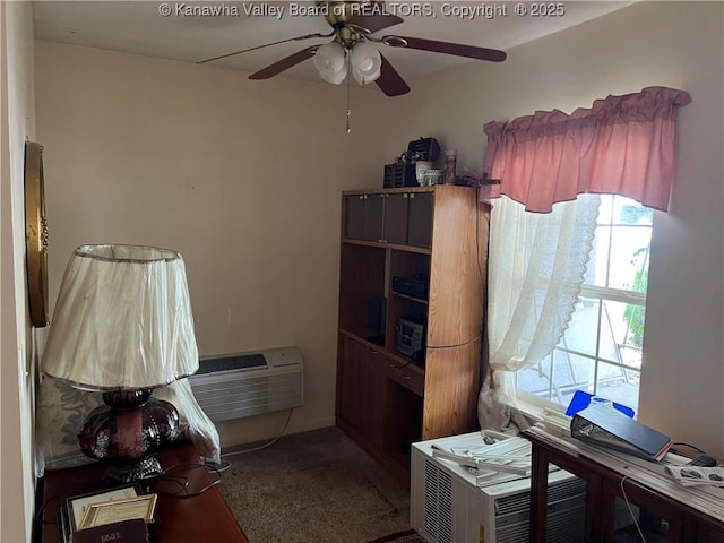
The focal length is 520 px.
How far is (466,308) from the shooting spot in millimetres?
2887

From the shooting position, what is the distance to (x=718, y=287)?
1896 millimetres

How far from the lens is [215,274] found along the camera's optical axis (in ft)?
11.0

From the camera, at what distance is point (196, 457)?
1.95 meters

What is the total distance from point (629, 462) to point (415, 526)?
47.9 inches

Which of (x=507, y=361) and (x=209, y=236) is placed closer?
(x=507, y=361)

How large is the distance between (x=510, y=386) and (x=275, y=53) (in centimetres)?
226

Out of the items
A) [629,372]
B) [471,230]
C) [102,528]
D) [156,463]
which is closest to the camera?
[102,528]

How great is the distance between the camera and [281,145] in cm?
349

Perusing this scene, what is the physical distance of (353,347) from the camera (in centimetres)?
363

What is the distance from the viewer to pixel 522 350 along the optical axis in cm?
264

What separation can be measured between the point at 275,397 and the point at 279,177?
148 centimetres

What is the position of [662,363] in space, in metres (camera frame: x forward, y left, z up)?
(2.09, -1.20, -0.37)

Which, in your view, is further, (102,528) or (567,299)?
(567,299)

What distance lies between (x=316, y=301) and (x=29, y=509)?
97.9 inches

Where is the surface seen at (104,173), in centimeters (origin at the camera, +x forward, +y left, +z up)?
(301, 148, 56)

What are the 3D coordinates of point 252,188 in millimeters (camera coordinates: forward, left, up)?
(3426, 716, 545)

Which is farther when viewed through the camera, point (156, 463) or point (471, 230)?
point (471, 230)

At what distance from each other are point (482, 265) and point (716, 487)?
1531 millimetres

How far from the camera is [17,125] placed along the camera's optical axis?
134cm

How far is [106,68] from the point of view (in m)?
2.96

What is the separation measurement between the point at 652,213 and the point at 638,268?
0.24 metres

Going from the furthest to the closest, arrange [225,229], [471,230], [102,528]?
[225,229], [471,230], [102,528]
